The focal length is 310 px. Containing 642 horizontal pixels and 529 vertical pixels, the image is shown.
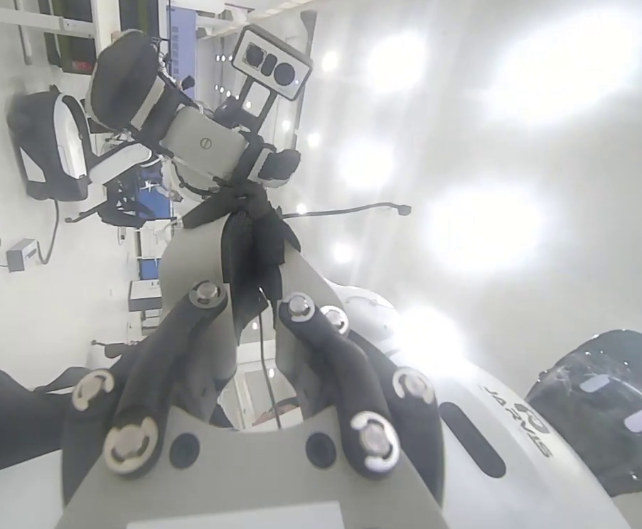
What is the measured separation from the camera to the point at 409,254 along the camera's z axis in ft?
16.100

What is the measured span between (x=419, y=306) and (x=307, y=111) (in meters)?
3.943

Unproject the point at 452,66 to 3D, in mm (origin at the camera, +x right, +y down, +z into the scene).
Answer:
(1608, -2543, 4099)

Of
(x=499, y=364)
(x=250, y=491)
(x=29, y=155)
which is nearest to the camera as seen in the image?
(x=250, y=491)

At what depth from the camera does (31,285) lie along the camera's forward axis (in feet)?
5.786

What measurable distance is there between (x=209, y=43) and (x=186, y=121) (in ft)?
23.249

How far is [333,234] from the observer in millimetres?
5802

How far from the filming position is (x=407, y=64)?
444.2cm

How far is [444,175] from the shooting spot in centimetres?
440.7

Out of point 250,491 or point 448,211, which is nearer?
point 250,491

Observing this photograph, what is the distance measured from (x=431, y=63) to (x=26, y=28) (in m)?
4.430

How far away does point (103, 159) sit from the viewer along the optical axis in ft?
6.314

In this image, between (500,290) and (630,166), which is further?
(500,290)

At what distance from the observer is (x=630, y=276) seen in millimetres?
3461

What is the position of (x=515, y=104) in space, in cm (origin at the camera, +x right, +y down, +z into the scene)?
(207.0, -181.4, 376.0)

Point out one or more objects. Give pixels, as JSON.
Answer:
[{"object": "thin black zip tie", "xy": [352, 210]}]

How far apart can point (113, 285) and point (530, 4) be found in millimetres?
5916

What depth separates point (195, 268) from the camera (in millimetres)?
104
